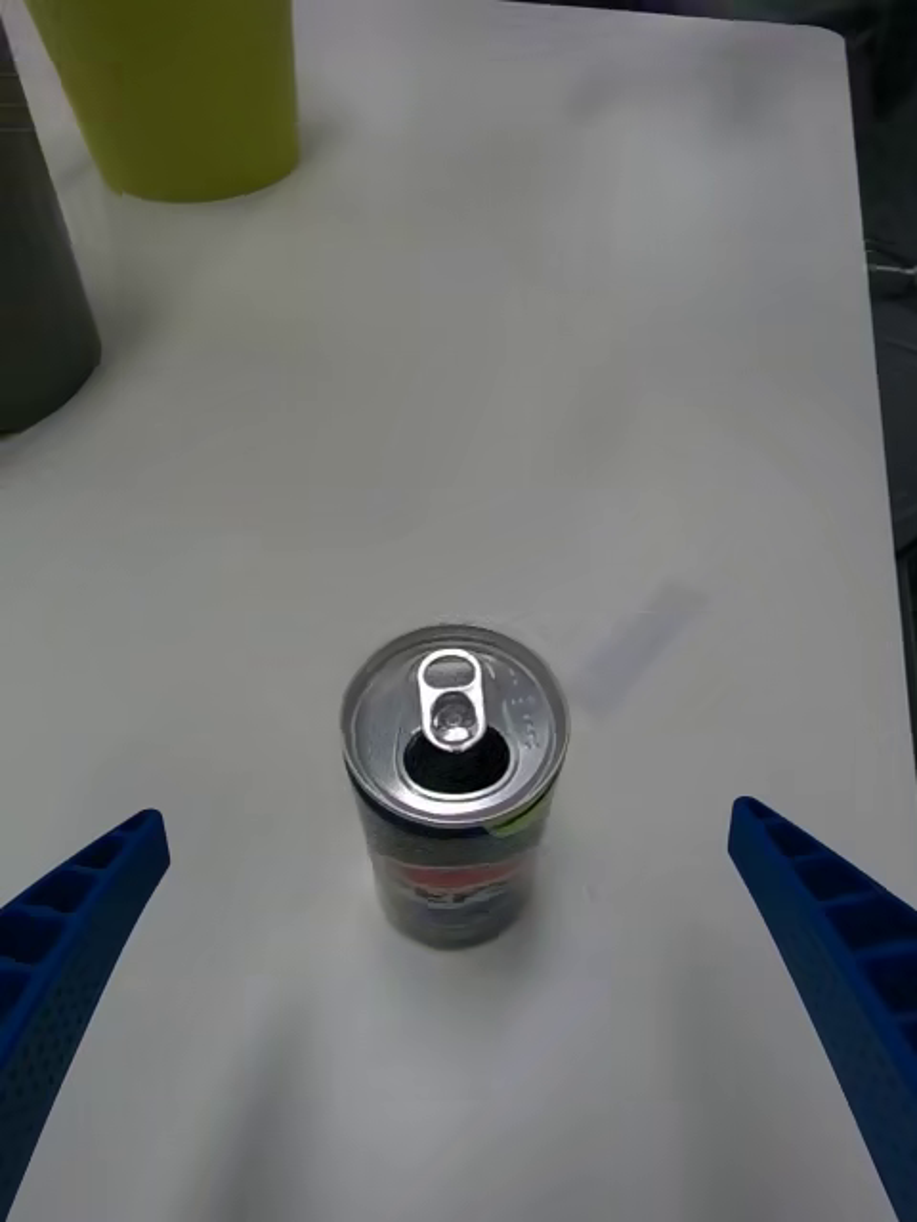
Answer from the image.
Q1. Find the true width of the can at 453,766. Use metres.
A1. Something like 0.046 metres.

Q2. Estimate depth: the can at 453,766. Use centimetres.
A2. Close to 16.4 centimetres.

